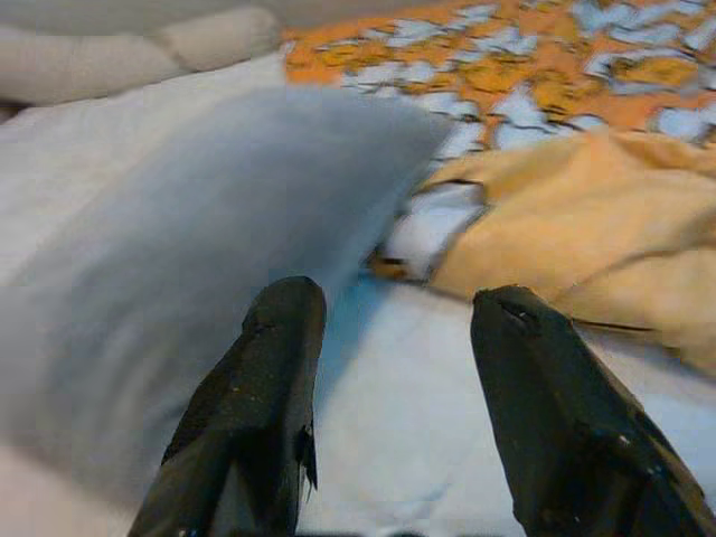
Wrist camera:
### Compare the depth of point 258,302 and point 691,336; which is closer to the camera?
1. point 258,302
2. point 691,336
1

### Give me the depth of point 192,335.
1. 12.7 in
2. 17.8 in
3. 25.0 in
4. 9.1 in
4

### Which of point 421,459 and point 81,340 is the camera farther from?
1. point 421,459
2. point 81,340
1

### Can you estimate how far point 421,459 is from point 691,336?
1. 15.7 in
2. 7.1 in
2

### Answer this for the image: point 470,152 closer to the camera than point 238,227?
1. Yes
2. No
2

